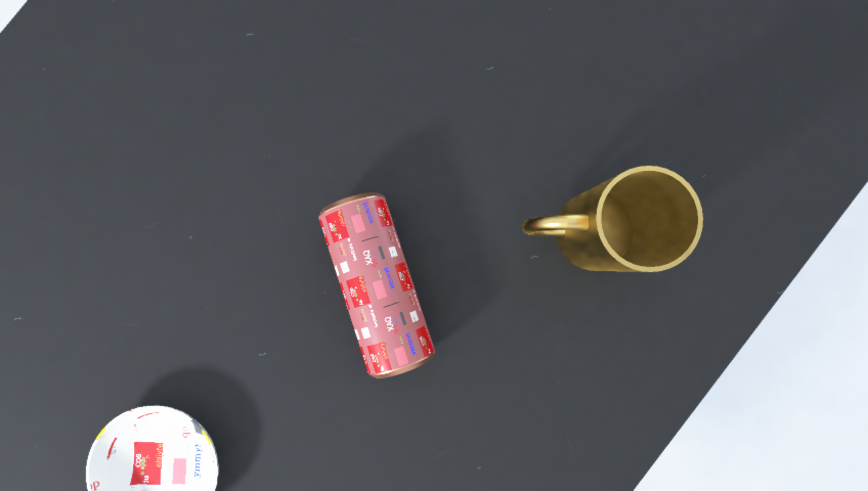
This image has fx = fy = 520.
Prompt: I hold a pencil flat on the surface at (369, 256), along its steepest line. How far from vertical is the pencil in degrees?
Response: 81°

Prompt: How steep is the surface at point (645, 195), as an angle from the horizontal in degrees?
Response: 90°

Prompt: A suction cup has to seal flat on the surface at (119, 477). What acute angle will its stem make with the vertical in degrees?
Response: 41°

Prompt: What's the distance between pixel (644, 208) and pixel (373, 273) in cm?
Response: 20.9cm

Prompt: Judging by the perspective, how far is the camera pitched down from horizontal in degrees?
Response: 88°

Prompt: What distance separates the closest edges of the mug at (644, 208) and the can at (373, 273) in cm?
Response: 9.2cm

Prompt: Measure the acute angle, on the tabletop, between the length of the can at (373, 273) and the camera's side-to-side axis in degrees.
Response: 72°

